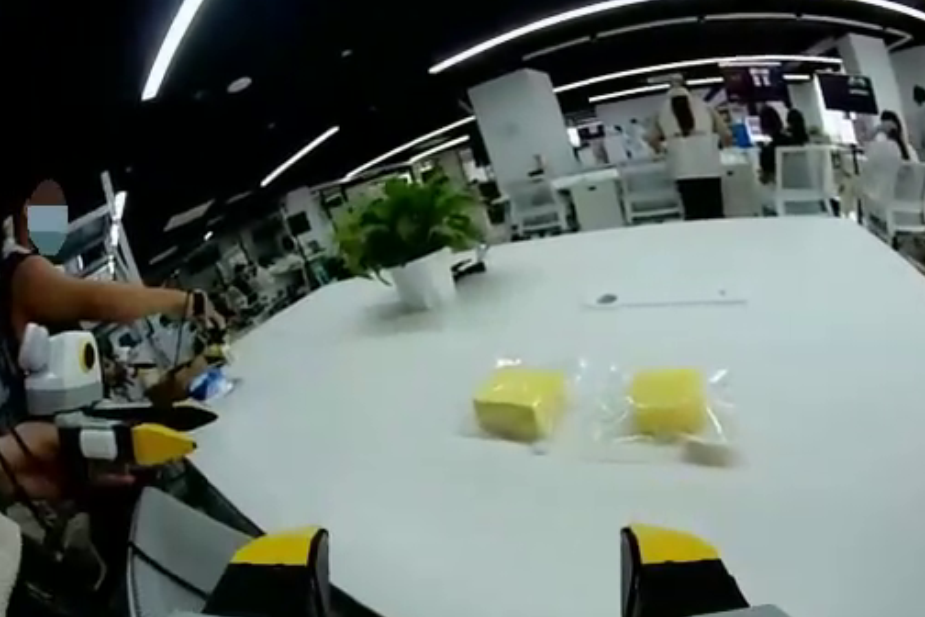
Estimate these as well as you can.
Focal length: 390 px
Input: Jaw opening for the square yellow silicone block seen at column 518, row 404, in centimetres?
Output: Approximately 10.0 centimetres.
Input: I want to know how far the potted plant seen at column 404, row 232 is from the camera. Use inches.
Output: The potted plant seen at column 404, row 232 sits about 31.1 inches away.
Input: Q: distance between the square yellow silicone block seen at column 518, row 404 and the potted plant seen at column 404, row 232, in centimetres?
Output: It comes to 54.3 centimetres.
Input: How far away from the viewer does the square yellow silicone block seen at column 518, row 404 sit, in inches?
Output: Maybe 15.7 inches.
